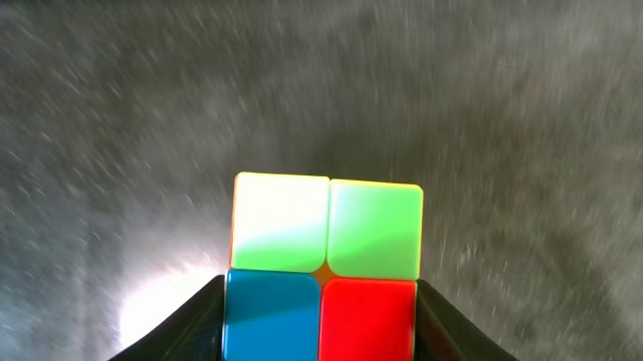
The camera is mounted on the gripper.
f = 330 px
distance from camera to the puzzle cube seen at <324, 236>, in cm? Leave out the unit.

8.4

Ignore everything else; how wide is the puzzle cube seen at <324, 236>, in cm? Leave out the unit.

2.4

